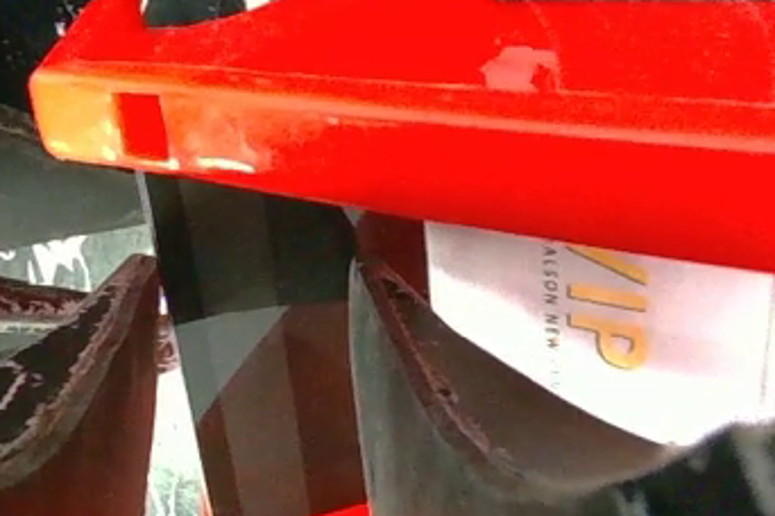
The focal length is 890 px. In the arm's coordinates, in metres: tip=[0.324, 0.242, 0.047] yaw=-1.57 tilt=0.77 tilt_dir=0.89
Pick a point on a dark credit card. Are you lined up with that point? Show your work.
Dark credit card: at (266, 406)
Where the gripper would land if lowered straight down: (259, 281)
Offset right in the picture ~ 0.003 m
Offset up in the picture ~ -0.023 m
Picture right, in the arm's axes = (cos(yaw), sin(yaw)) = (cos(-1.57), sin(-1.57)) = (0.001, -1.000)
Picture up, in the arm's axes = (-sin(yaw), cos(yaw)) = (1.000, 0.001)
Move = offset right * picture right + offset up * picture up = 0.003 * (0.001, -1.000) + (-0.023) * (1.000, 0.001) = (-0.023, -0.003) m
New position = tip + move = (0.324, 0.242) + (-0.023, -0.003) = (0.301, 0.239) m
Distance to move = sqrt((-0.023)**2 + (-0.003)**2) = 0.023 m
Lined up (within 0.02 m)? 0.023 >= 0.02, so no
